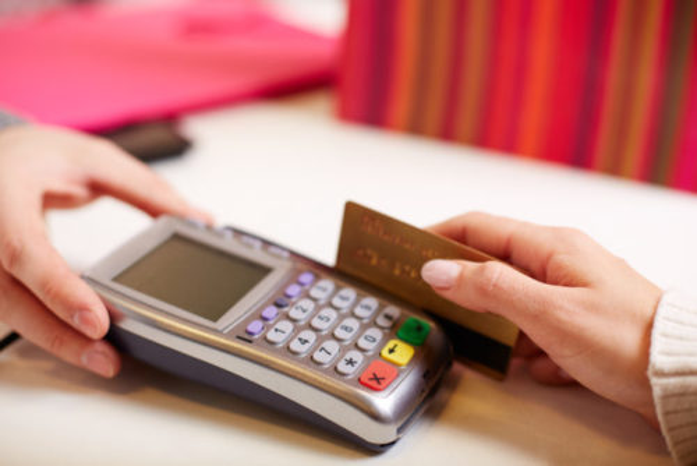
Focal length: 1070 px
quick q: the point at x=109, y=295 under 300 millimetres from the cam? no
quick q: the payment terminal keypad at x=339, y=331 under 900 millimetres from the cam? yes
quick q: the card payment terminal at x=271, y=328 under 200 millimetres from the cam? no
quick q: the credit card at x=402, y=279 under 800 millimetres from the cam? yes
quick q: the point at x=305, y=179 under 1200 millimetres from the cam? yes
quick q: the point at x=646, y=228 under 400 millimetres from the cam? no
